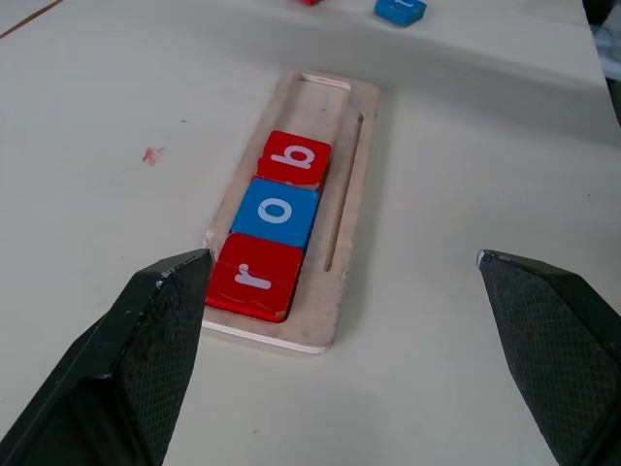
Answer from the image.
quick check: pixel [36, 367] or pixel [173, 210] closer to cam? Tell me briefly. The nearer one is pixel [36, 367].
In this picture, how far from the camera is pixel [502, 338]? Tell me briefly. About 9.2 centimetres.
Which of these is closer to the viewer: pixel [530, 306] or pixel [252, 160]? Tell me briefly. Pixel [530, 306], I think.
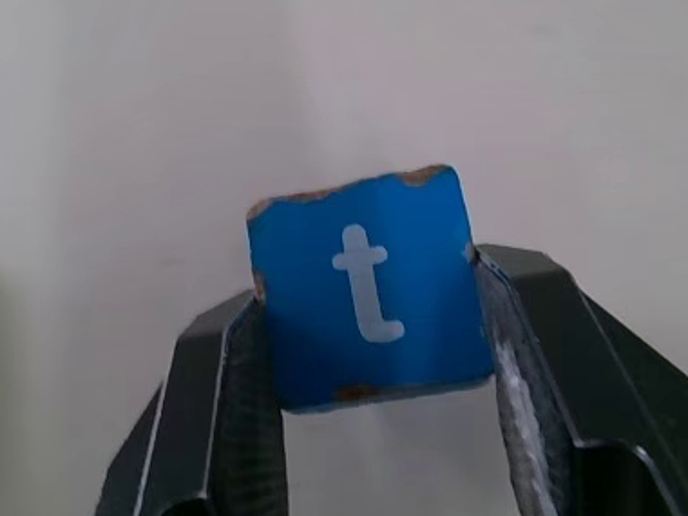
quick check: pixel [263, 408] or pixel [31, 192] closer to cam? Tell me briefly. The nearer one is pixel [263, 408].
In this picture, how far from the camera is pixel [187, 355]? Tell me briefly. About 8.0 centimetres.
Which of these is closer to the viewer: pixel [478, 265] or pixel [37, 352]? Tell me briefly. Pixel [478, 265], I think.
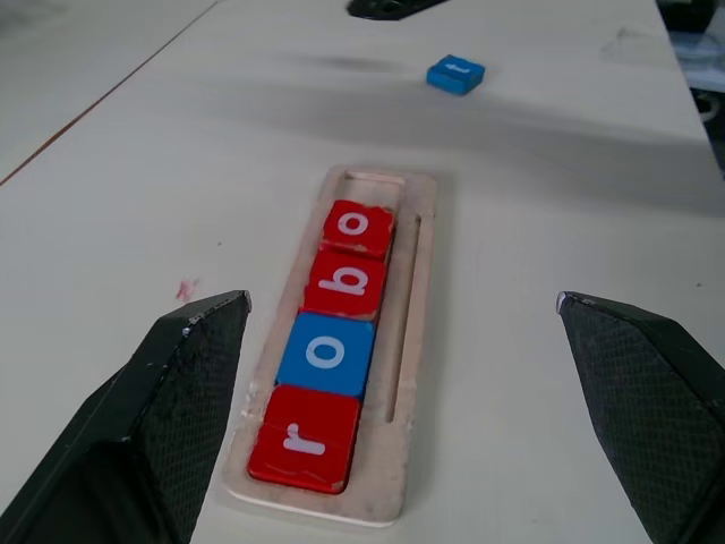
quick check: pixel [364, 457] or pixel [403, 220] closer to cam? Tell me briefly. The nearer one is pixel [364, 457].
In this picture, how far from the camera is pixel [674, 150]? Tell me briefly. About 26.4 centimetres.
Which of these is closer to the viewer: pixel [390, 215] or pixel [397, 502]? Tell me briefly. Pixel [397, 502], I think.
